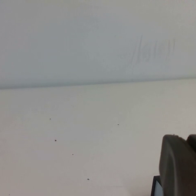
Input: Using depth, how far is the case @ (158, 187) from the pale wall @ (61, 41)? I need it in centimetres. Don't use digits.
Output: forty-six centimetres
Input: depth of the spot at pixel (17, 37)
I need it in centimetres. Don't use digits.
Output: sixty-two centimetres
Input: How far back from the lens is the case @ (158, 187)? I need it in centimetres. Don't use digits.
Output: thirty-one centimetres
